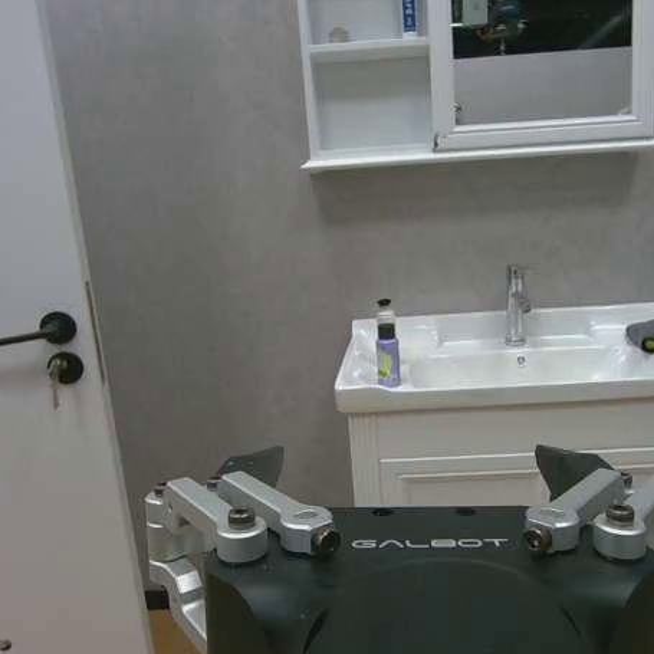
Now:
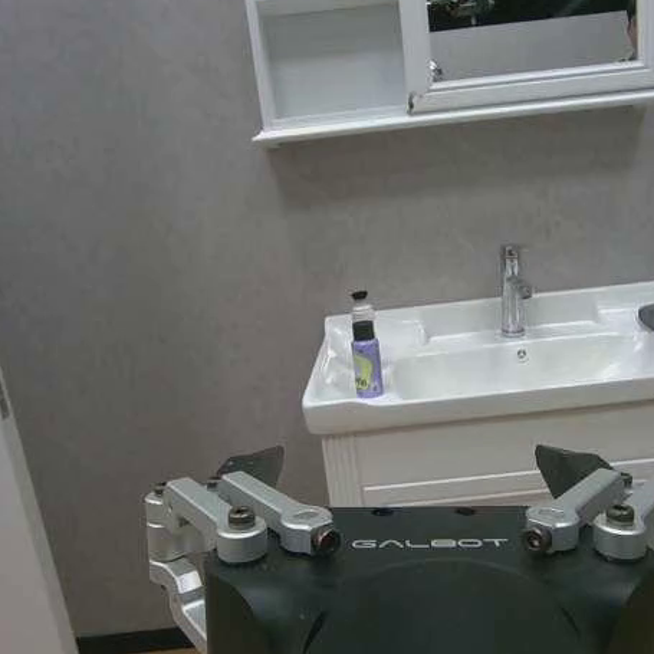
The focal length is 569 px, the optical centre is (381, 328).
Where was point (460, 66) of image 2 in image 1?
[481, 105]
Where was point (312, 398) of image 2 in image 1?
[342, 383]
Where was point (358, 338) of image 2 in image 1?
[382, 337]
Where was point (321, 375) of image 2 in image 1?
[347, 370]
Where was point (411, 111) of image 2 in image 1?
[436, 149]
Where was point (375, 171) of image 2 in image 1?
[403, 197]
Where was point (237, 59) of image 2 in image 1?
[291, 97]
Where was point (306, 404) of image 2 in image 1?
[338, 388]
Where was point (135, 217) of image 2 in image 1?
[196, 227]
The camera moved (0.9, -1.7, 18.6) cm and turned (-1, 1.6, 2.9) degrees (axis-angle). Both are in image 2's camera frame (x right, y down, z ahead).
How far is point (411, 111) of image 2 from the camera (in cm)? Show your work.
In image 1: (436, 149)
Lens distortion: small
With the camera's turn undone = (436, 149) rotated by (1, -1.6, -2.9) degrees = (411, 136)
Shift in y = 136 - 111 = 25 px
Pixels from centre = 136 - 328 = -192 px
Depth = (focal length * move down - pixels from centre * move ahead) / shift = (569 * (-1.7) - (-192) * 18.6) / 25 = (-967.3 - (-3571.2)) / 25 = 2603.9 / 25 = 104.2 cm
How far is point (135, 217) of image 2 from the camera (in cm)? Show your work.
In image 1: (196, 227)
Lens distortion: small
With the camera's turn undone = (196, 227) rotated by (1, -1.6, -2.9) degrees = (172, 226)
Shift in x = 172 - 135 = 37 px
Pixels from centre = 172 - 381 = -209 px
Depth = (focal length * move right - pixels from centre * move ahead) / shift = (569 * 0.9 - (-209) * 18.6) / 37 = (512.1 - (-3887.4)) / 37 = 4399.5 / 37 = 118.9 cm
